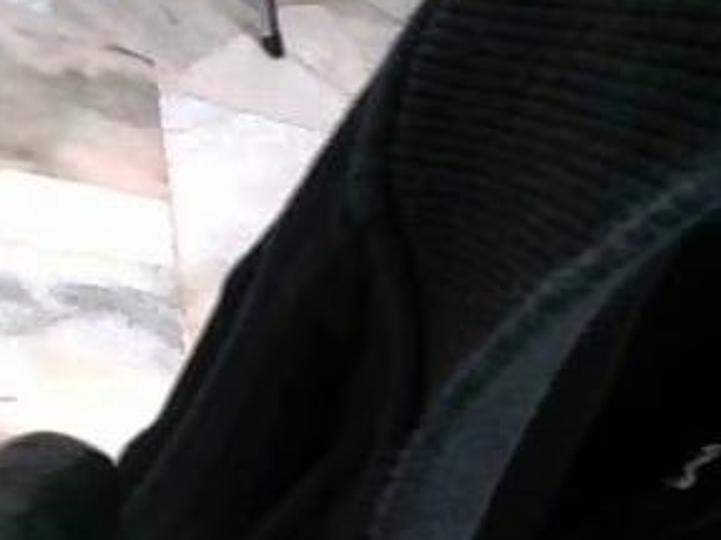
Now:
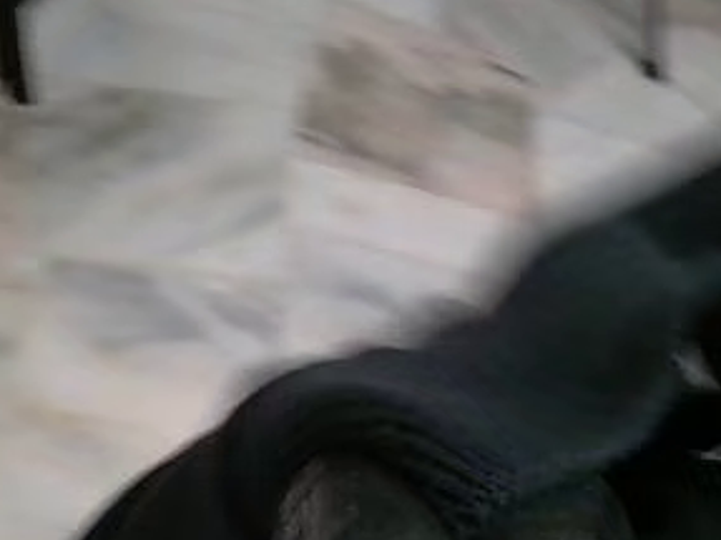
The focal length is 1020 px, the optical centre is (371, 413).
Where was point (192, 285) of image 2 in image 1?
out of view
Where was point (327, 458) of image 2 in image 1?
on the gripper
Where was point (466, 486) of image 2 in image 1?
on the gripper
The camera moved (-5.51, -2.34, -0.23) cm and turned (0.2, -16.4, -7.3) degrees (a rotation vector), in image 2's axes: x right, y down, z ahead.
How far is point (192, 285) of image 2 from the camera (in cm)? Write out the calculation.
Match in image 1: out of view, so can't triangulate
Depth by eye ~ 110.3 cm
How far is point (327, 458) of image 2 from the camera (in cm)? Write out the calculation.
Match in image 1: it moves with the camera, so can't triangulate
Depth by eye ~ 7.9 cm
